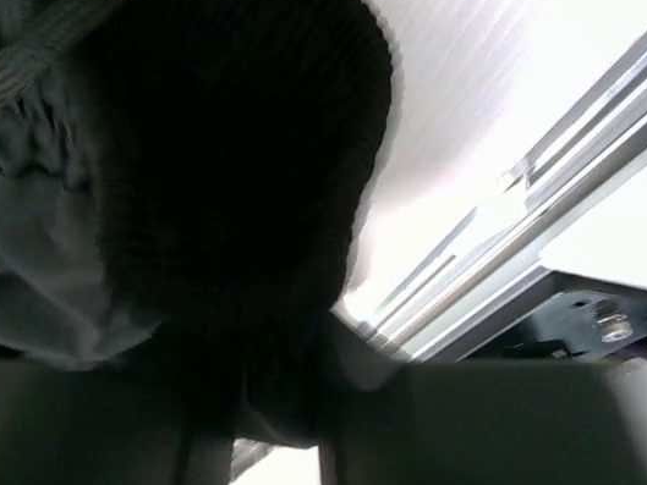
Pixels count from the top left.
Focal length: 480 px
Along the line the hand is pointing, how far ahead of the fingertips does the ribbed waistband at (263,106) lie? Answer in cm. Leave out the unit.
2.0
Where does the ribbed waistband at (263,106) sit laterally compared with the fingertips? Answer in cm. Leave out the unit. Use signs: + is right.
-0.3
